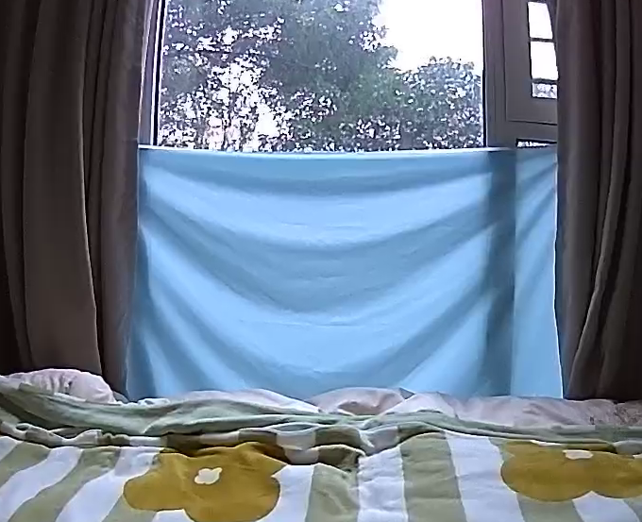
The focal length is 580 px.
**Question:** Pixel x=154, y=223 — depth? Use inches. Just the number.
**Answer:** 56.7

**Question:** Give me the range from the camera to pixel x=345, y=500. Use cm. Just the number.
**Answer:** 74.9

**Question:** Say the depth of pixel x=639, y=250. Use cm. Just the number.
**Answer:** 115.3

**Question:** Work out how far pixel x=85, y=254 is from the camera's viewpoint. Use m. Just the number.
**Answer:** 1.249

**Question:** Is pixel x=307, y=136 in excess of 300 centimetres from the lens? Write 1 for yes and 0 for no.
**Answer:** 0

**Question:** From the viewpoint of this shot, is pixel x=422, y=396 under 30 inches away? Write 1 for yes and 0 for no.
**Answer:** 0

